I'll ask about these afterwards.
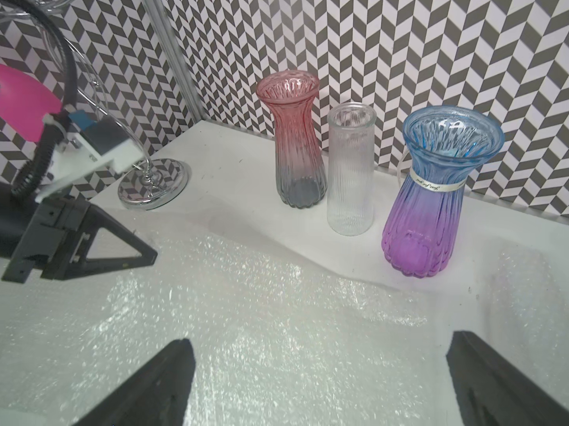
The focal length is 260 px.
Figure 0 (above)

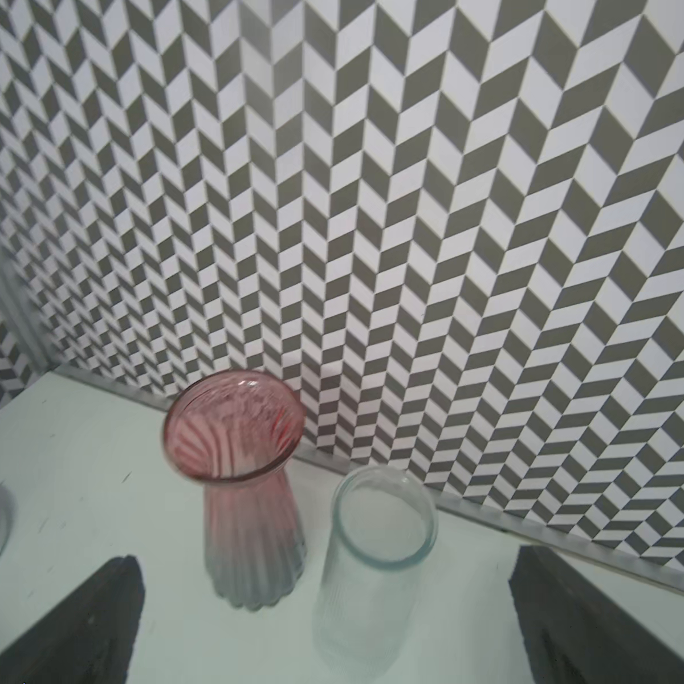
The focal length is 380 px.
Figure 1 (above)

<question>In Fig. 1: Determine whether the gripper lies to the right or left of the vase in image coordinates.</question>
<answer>right</answer>
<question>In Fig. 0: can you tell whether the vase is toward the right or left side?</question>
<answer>right</answer>
